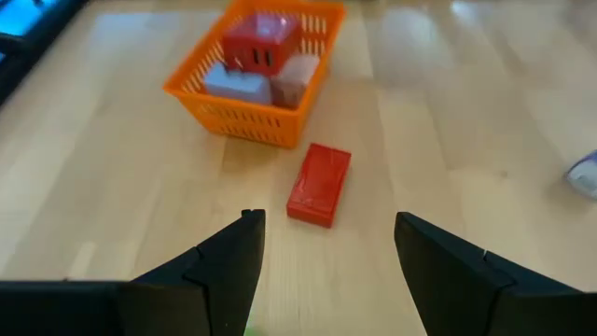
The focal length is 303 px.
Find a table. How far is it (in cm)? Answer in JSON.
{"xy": [447, 121], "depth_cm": 27.9}
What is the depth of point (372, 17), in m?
0.382
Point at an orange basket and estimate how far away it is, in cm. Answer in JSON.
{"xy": [245, 111], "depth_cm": 22.8}
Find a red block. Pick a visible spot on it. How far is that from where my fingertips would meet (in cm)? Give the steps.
Where the fingertips would meet: at (328, 224), depth ≈ 11.0 cm
Red block: at (318, 183), depth ≈ 22.8 cm
Ahead = object depth − fingertip depth = 22.8 − 11.0 = 11.8 cm
Right of the fingertips ≈ 0.3 cm
Down from the fingertips ≈ -1.0 cm
Total distance = √(ahead² + right² + down²) = √(11.8² + 0.3² + (-1.0)²) = 11.8 cm
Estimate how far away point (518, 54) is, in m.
0.332
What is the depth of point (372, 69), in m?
0.324
